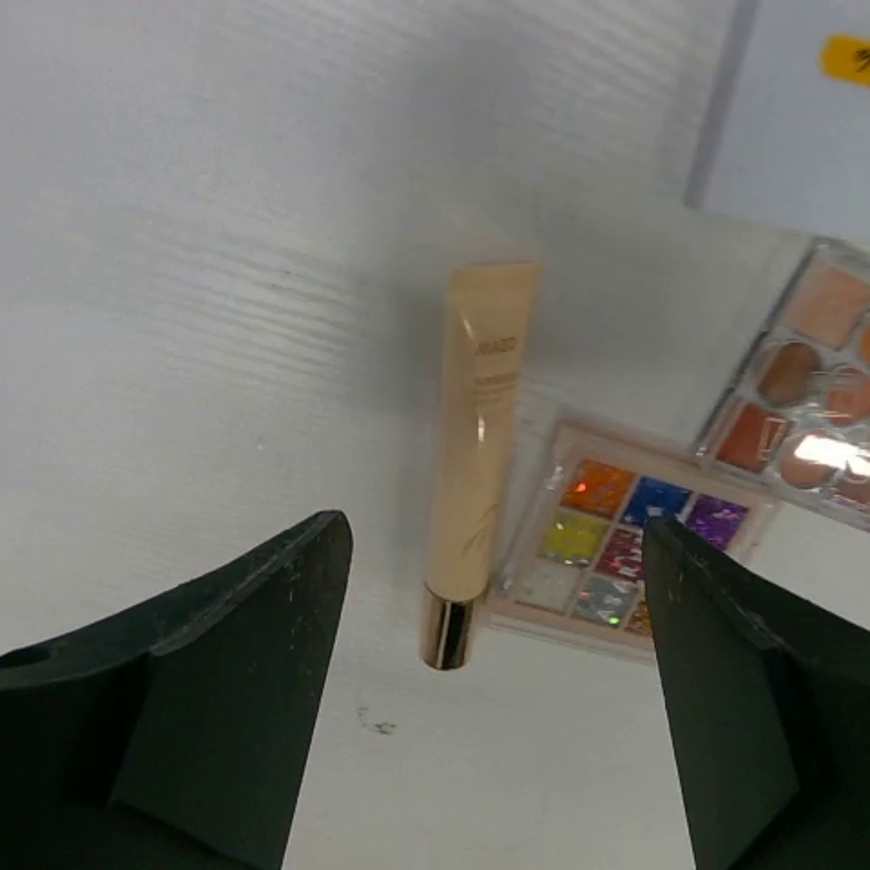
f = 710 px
Q: How wide must the gripper open to fit around the beige tube in m?
A: 0.019
Q: Camera-to-beige tube range in m?
A: 0.184
Q: Which is nearer to us in this shot, the nude palette or the white square compact?
A: white square compact
